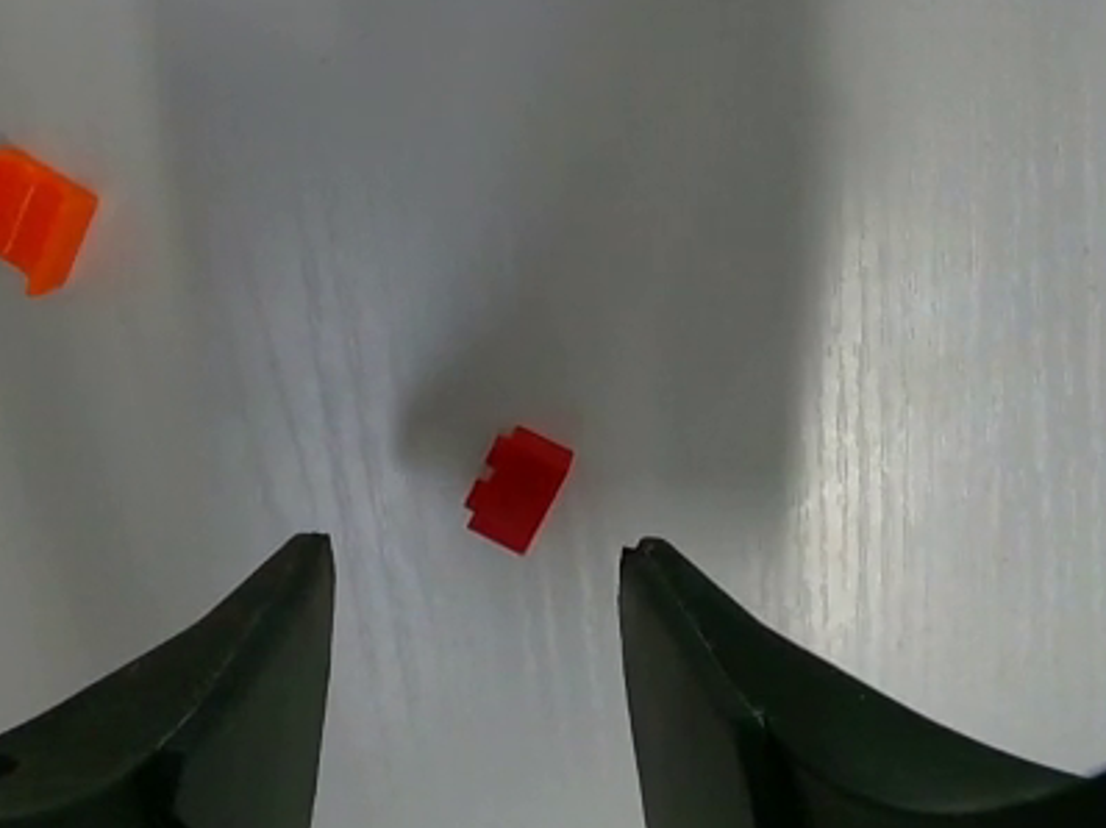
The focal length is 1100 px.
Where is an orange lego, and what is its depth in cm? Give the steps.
Pixel: (20, 209)
Edges: (1, 256), (46, 166)
Span in pixels = √((46 - 1)² + (256 - 166)²) = 101 px
Actual span ≈ 1.5 cm
Distance from the camera = focal length × actual span / span in pixels = 1100 × 1.5 / 101 = 16.3 cm
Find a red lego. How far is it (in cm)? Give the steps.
Pixel: (521, 482)
Edges: (491, 537), (541, 438)
Span in pixels = √((541 - 491)² + (537 - 438)²) = 111 px
Actual span ≈ 1.7 cm
Distance from the camera = focal length × actual span / span in pixels = 1100 × 1.7 / 111 = 16.8 cm
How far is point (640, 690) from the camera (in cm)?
12.6
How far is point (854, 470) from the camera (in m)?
0.157
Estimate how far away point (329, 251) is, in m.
0.158
